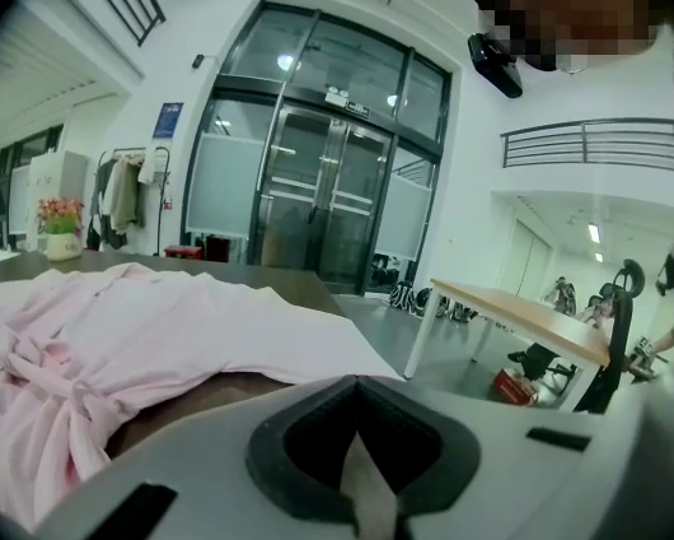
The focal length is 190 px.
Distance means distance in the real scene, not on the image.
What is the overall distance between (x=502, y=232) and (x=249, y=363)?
4.575 metres

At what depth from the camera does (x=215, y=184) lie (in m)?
2.135

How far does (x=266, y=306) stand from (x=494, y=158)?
14.065ft

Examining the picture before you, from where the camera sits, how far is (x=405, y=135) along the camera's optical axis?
7.966 ft

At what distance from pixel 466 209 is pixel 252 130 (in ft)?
10.941

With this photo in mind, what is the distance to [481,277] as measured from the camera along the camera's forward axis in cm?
317.5

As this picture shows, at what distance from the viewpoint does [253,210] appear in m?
2.250

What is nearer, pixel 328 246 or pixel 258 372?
pixel 258 372

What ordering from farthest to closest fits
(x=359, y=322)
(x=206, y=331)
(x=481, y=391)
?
(x=359, y=322), (x=481, y=391), (x=206, y=331)

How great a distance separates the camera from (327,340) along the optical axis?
271mm

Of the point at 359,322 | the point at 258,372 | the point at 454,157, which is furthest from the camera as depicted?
the point at 454,157

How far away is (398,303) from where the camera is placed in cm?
270.5

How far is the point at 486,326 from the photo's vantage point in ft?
4.869

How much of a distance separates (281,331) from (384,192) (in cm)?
273.3

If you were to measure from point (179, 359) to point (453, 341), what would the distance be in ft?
7.778

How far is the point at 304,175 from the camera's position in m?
2.336

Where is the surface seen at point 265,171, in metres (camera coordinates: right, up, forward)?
(-0.896, 1.218, 2.197)

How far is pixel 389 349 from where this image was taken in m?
1.634

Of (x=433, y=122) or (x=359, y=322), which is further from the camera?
(x=433, y=122)

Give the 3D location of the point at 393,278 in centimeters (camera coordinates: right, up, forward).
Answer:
(95.1, -13.7, 314.6)

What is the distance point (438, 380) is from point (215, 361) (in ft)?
5.165

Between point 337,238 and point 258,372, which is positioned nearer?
point 258,372

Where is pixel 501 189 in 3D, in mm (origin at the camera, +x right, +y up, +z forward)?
(2845, 1468, 2569)
